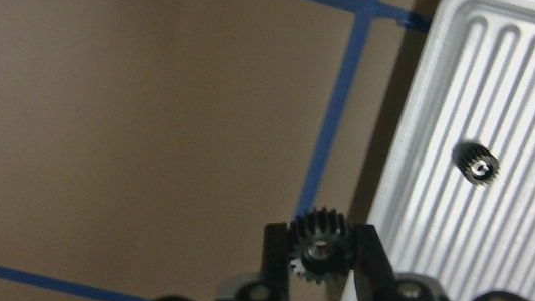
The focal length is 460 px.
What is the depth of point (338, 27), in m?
0.27
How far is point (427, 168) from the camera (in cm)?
29.3
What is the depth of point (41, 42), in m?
0.27
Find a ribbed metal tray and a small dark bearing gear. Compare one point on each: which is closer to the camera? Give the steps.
Ribbed metal tray: pixel (510, 76), depth ≈ 27.4 cm
Small dark bearing gear: pixel (320, 241), depth ≈ 14.3 cm
Depths: 14.3 < 27.4
Closer to the camera: small dark bearing gear
